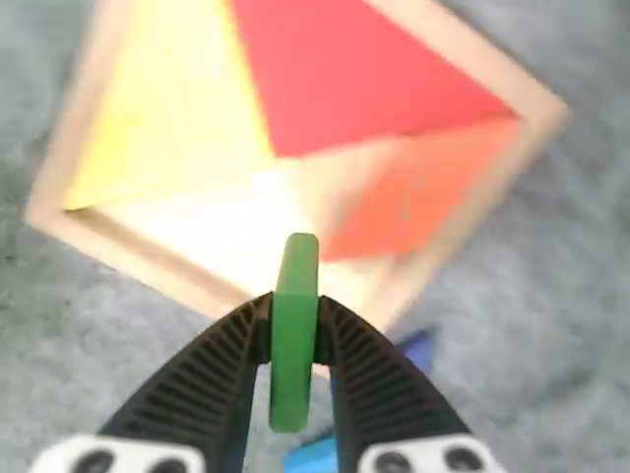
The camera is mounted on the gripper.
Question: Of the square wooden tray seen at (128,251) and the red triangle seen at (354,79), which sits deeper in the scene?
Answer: the square wooden tray

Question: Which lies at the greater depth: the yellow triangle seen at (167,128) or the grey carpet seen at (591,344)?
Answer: the grey carpet

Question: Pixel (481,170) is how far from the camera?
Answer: approximately 13.4 cm

